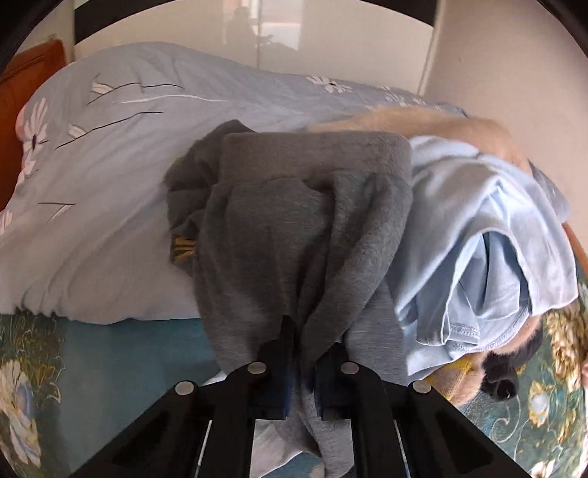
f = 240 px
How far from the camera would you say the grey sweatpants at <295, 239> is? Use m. 0.124 m
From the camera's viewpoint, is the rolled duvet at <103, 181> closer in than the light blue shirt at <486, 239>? no
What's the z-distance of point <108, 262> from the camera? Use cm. 21.0 cm
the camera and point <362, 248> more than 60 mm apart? yes
